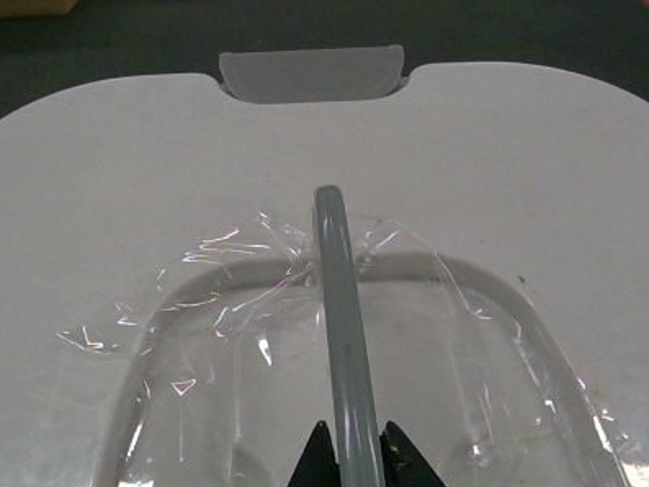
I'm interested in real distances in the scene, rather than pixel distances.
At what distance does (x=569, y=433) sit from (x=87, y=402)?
3.84 inches

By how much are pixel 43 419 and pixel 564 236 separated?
0.131 m

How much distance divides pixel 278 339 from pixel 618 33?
83.7 cm

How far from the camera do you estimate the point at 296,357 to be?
5.62 inches

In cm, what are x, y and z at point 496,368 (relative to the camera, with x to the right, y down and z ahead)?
(3.6, 2.7, 14.0)

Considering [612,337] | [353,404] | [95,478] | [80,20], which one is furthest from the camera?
[80,20]

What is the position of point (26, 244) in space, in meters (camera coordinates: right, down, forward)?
(-0.078, 0.000, 0.170)

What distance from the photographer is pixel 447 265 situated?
16.3 centimetres

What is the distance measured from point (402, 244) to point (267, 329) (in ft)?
0.141

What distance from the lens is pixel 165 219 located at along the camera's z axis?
0.578ft

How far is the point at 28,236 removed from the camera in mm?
173

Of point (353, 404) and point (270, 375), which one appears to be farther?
point (270, 375)

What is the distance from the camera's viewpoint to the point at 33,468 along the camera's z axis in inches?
4.79

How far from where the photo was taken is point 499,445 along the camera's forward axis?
0.127 metres

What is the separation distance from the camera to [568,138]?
206 millimetres

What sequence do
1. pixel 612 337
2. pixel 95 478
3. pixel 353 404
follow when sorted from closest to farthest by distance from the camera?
pixel 353 404 → pixel 95 478 → pixel 612 337

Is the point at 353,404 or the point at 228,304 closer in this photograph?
the point at 353,404

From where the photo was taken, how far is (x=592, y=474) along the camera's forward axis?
12.1 cm

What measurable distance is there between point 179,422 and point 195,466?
11 millimetres

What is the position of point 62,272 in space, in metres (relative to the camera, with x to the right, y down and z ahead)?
(-0.065, 0.007, 0.163)

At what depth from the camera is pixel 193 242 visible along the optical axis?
0.169 m

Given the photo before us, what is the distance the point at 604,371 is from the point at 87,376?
4.32 inches

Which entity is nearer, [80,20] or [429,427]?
[429,427]
